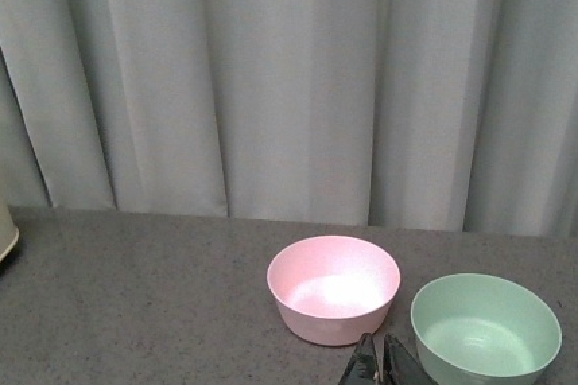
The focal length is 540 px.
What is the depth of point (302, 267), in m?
0.530
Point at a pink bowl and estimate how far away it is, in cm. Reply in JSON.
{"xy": [333, 284], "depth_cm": 53.9}
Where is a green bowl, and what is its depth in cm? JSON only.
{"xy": [488, 335], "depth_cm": 47.7}
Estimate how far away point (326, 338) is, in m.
0.458
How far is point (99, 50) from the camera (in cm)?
56.5
